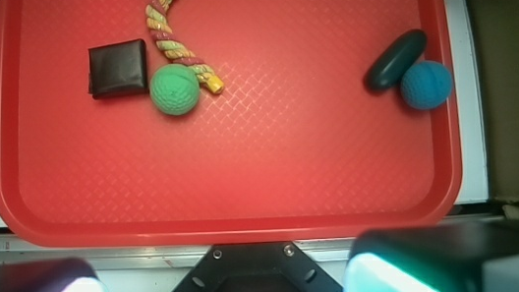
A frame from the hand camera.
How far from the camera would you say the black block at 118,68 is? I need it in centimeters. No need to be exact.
27 centimeters
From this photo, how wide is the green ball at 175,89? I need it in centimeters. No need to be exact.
4 centimeters
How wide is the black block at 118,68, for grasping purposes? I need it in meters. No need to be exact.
0.05 meters
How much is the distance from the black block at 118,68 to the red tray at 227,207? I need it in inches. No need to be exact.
6 inches
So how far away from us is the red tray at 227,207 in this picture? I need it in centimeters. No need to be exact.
28 centimeters
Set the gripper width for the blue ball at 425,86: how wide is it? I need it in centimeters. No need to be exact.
4 centimeters
